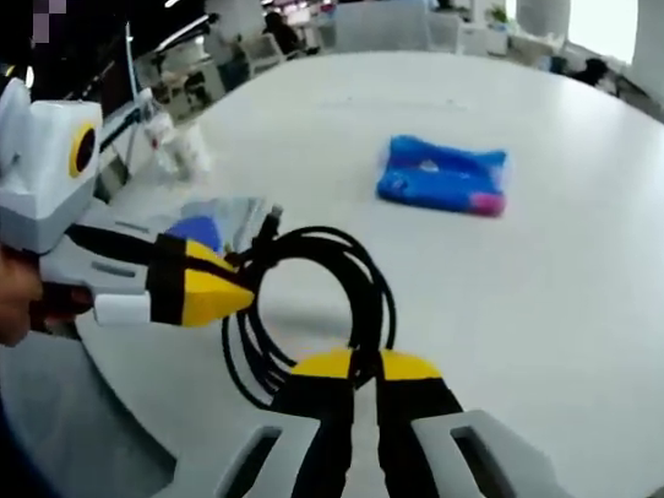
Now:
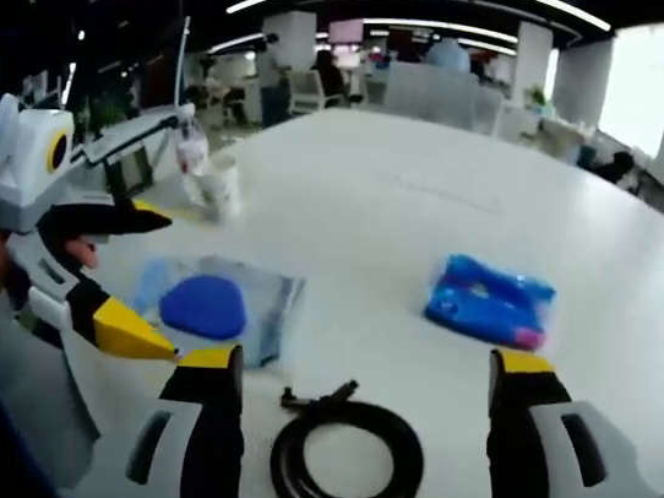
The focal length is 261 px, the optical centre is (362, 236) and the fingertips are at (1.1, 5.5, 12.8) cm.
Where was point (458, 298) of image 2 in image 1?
[408, 176]
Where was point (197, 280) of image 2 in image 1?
[180, 224]
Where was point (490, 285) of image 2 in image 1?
[439, 160]
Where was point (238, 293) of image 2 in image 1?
[213, 224]
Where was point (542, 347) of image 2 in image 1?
[503, 210]
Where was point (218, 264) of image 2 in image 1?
[195, 206]
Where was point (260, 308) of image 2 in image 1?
[232, 229]
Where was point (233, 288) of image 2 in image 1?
[208, 221]
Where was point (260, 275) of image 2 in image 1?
[231, 203]
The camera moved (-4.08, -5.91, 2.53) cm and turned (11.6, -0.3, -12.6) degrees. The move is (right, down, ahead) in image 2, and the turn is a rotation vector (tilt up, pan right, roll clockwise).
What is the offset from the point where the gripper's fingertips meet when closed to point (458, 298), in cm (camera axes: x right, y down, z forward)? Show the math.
Same point in image 1: (408, 176)
Lens distortion: too large to triangulate
Estimated depth ≈ 24.6 cm
Right of the camera ≈ 9.8 cm
Down from the camera ≈ 6.3 cm
From the fingertips = (right, down, depth) - fingertips = (9.8, 6.3, 24.6) - (1.1, 5.5, 12.8) = (8.7, 0.8, 11.8) cm
Would closing now pinch that exact spot? no
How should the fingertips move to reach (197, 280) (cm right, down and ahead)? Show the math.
Same point in image 1: (180, 224)
Lens distortion: too large to triangulate
Estimated depth ≈ 25.1 cm
Right of the camera ≈ -18.7 cm
Down from the camera ≈ 5.0 cm
From the fingertips = (right, down, depth) - fingertips = (-18.7, 5.0, 25.1) - (1.1, 5.5, 12.8) = (-19.8, -0.5, 12.3) cm
Would closing now pinch that exact spot? no
